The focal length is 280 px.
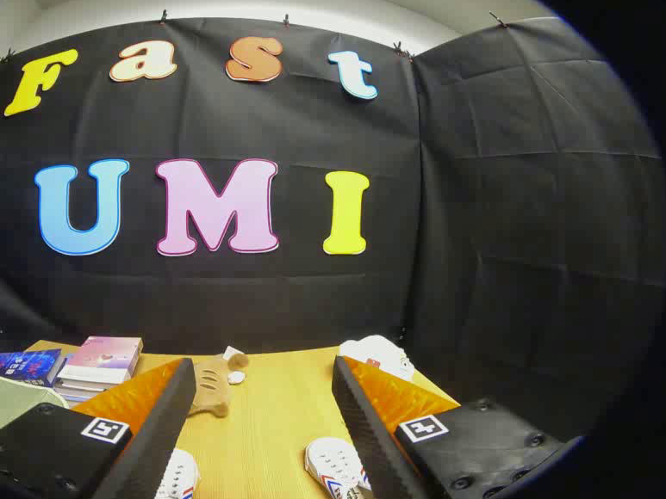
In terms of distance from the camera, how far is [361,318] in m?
1.000

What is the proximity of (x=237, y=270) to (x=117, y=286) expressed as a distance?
385 mm

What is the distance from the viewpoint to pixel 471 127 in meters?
0.917

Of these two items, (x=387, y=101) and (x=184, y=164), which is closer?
(x=184, y=164)

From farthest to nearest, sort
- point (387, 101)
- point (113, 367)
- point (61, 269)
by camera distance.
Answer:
point (387, 101)
point (61, 269)
point (113, 367)

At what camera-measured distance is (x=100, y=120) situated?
56.2cm

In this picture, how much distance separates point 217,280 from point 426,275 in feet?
2.562

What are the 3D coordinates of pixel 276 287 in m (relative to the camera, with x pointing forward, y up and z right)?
(0.858, -0.137, -0.171)

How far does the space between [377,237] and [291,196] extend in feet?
1.153

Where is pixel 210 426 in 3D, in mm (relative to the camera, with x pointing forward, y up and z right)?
(412, -404, -213)

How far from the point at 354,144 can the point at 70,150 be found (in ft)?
3.161

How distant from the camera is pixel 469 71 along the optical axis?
858 millimetres

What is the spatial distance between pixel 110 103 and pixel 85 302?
756 millimetres

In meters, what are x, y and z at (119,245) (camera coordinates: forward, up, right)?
(0.649, 0.012, -0.612)

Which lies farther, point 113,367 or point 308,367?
point 308,367

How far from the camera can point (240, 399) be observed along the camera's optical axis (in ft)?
1.735

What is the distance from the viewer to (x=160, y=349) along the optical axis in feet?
2.375

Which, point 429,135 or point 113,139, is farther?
point 429,135

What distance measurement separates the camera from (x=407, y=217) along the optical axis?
1.058m

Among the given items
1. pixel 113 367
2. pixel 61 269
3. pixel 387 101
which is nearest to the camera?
pixel 113 367

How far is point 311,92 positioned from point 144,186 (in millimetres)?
673

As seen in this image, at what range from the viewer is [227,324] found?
0.802 meters

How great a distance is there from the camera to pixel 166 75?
63.4cm
